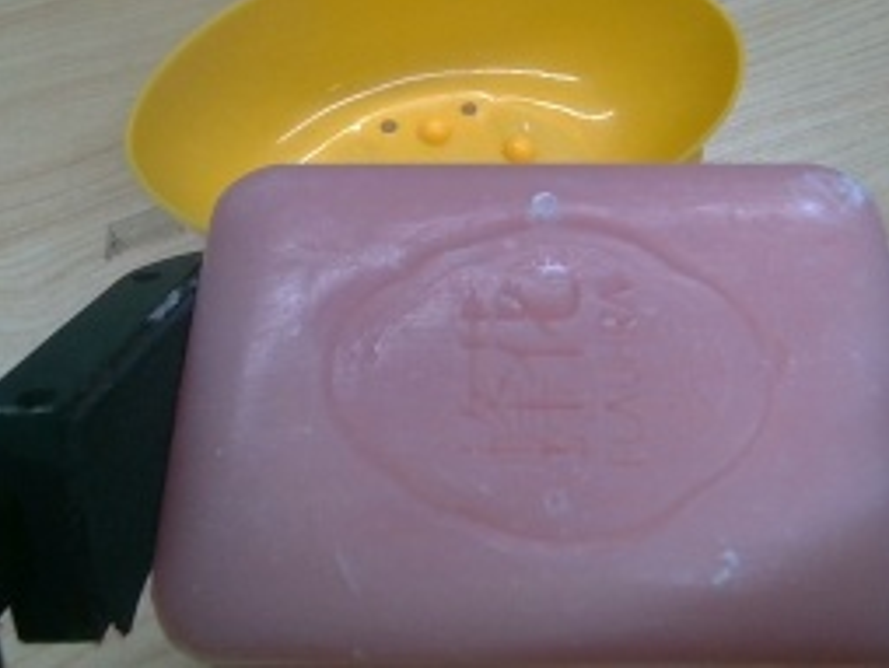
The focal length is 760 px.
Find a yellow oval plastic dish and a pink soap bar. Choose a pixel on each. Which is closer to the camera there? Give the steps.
Yellow oval plastic dish: pixel (456, 50), depth ≈ 18.5 cm
Pink soap bar: pixel (554, 449), depth ≈ 7.0 cm
Compare the depths: 7.0 < 18.5
Closer to the camera: pink soap bar
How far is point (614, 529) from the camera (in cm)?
6.8
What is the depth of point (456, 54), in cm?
18.6
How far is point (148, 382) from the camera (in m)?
0.073
